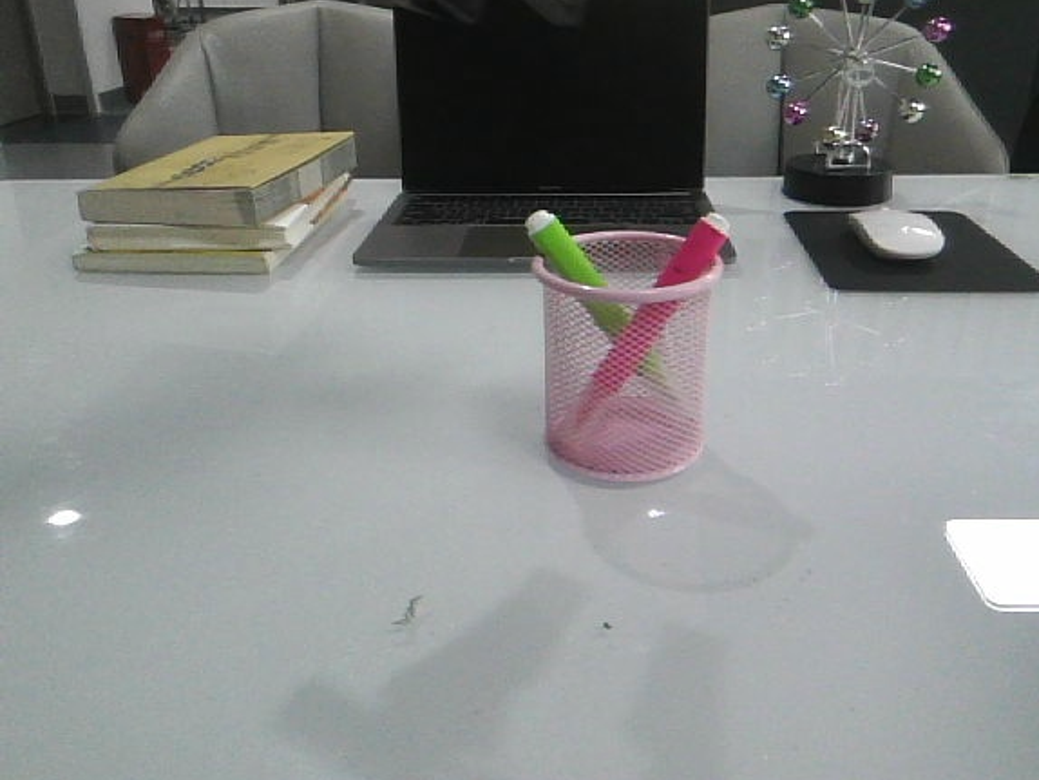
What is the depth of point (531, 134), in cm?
87.6
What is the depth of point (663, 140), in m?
0.871
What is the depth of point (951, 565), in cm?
37.0
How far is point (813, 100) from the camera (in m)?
1.126
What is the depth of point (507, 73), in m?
0.862
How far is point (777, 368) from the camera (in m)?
0.544
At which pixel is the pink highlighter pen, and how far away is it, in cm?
(685, 263), 41.4 cm
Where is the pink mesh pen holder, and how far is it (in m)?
(629, 373), 0.401 m
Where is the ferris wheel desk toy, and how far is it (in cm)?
(846, 38), 112.3 cm
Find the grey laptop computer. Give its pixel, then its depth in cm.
(581, 102), 86.6 cm
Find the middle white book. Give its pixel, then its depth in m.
(114, 237), 0.697 m
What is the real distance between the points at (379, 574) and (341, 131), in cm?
99.6
